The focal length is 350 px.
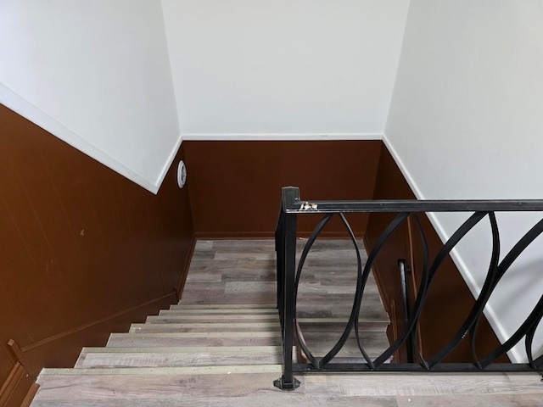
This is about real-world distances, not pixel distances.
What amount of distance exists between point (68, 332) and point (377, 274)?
2586 mm

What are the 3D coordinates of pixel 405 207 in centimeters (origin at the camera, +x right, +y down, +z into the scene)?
(36, 1, 94)

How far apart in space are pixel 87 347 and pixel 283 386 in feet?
3.09

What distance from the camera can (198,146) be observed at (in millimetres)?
3211

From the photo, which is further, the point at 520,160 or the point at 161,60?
the point at 161,60

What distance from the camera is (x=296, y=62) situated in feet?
9.20

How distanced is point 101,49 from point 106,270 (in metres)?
1.07

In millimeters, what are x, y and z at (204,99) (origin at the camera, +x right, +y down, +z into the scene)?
(-560, -873, 2967)

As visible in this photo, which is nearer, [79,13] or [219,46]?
[79,13]

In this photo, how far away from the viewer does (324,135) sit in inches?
125

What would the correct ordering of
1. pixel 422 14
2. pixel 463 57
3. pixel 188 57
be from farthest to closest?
pixel 188 57
pixel 422 14
pixel 463 57

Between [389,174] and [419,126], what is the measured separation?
66 centimetres

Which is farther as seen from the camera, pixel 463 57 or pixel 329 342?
pixel 329 342

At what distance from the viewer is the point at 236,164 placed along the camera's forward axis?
10.9 feet

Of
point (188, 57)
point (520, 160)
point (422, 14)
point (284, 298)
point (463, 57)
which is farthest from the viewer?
point (188, 57)

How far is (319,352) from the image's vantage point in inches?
106

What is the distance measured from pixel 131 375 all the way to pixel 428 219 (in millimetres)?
1817

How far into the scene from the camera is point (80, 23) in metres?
1.50

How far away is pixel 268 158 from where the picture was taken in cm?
329

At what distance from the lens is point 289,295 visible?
1.10m

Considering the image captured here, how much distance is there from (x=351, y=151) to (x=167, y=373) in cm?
250

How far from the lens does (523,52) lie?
4.58 ft

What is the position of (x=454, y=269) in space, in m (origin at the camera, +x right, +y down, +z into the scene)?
(0.98, 0.35, 1.89)
